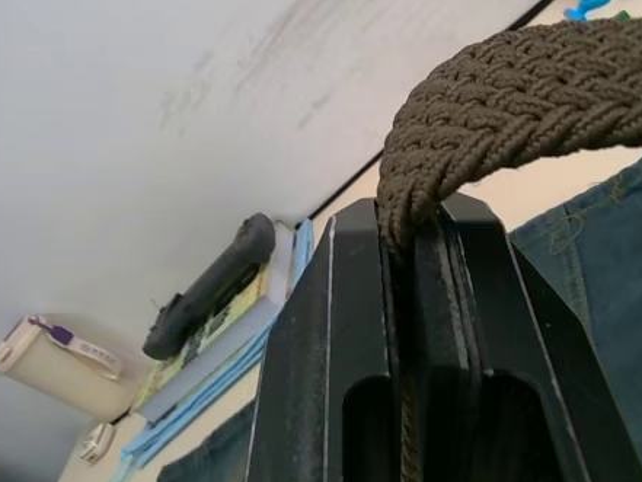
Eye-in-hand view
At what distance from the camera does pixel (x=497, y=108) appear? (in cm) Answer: 6.7 cm.
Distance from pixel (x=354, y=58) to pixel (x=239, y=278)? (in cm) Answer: 29.0 cm.
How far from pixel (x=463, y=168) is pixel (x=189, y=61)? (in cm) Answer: 64.4 cm.
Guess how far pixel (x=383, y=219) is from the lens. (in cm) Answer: 7.5 cm.
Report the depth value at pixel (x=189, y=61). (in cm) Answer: 65.5 cm.
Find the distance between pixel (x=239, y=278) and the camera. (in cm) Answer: 68.4 cm.
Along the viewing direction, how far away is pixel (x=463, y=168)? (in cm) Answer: 6.7 cm.
